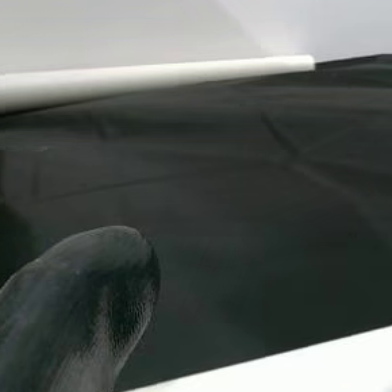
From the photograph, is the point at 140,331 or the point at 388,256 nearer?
the point at 140,331

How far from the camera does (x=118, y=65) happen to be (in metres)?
0.634

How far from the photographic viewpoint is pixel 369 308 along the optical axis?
0.650ft

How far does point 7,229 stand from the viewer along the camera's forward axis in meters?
0.300

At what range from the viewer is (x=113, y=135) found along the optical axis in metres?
0.449

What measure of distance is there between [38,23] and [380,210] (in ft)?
1.497

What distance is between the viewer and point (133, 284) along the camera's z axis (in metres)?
0.089

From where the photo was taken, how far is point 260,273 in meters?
0.231

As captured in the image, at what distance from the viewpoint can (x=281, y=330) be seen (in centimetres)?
19.3

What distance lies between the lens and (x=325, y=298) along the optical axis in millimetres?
209

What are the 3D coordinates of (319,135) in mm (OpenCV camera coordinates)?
(91, -44, 397)

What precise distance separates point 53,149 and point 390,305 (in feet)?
0.995

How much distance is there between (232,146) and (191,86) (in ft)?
0.659

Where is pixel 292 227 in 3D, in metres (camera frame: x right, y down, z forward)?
(0.048, 0.016, 0.268)

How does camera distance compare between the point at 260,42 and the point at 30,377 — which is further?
the point at 260,42

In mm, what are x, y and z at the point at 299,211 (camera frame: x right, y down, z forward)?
(54, 8, 285)

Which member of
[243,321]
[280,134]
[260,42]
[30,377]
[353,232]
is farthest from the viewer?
[260,42]

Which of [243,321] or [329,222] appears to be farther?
[329,222]

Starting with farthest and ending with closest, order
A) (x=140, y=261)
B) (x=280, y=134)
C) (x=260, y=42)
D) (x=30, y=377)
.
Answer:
(x=260, y=42), (x=280, y=134), (x=140, y=261), (x=30, y=377)

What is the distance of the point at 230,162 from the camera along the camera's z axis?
366 mm

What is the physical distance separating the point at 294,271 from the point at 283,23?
19.39 inches

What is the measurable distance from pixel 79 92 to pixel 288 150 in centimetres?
30.3

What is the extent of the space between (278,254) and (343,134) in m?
0.183
